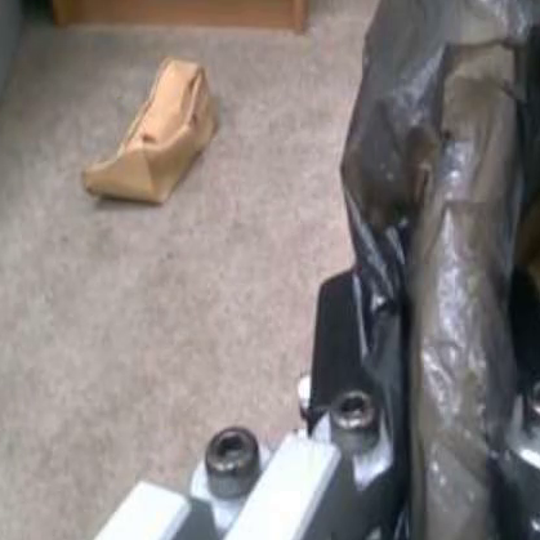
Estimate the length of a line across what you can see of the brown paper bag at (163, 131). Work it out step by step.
Physical span ≈ 17.1 cm
Edge pixels: (116, 197), (205, 75)
Span in pixels = √((205 - 116)² + (197 - 75)²) = 151 px
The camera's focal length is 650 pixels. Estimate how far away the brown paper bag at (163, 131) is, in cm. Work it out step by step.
Distance = focal length · physical span / span in pixels = 650 · 17.1 / 151 = 73.6 cm
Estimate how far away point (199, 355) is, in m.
0.586
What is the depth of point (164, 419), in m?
0.540
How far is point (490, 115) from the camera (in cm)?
12.5
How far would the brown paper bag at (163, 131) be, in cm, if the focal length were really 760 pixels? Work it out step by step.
Distance = focal length · physical span / span in pixels = 760 · 17.1 / 151 = 86.1 cm
